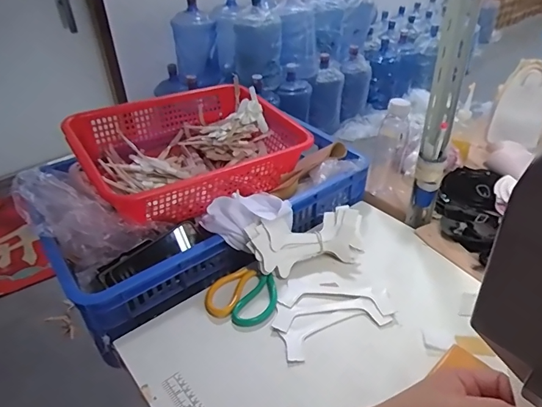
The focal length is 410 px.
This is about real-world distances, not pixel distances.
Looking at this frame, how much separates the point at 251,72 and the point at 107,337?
187.3 cm

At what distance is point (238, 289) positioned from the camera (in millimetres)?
635

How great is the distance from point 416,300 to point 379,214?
0.22 meters

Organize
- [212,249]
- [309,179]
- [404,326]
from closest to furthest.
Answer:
[404,326] < [212,249] < [309,179]

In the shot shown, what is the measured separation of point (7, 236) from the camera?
189.8cm

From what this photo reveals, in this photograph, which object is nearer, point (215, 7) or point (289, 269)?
point (289, 269)

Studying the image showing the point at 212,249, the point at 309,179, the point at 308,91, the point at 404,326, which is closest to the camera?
the point at 404,326

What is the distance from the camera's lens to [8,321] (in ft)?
4.72

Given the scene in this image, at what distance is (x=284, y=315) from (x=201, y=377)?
0.14 meters

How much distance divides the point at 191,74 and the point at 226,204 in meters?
1.74

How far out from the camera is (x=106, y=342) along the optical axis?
602mm

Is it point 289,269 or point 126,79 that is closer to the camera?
point 289,269

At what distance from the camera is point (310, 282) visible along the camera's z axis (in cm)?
65.4

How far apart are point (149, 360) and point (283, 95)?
190.9 centimetres

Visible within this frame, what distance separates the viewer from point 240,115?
89.2cm

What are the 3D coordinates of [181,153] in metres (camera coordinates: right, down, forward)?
(-0.200, -0.111, 0.914)

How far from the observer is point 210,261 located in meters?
0.70

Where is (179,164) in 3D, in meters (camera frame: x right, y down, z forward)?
(-0.195, -0.082, 0.868)

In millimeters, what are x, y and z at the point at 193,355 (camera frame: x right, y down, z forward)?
(-103, 203, 546)

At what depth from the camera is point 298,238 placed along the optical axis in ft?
2.20

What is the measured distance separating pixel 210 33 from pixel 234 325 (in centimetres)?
193.4

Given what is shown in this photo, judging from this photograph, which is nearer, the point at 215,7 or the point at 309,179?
the point at 309,179

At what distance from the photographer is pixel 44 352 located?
55.53 inches
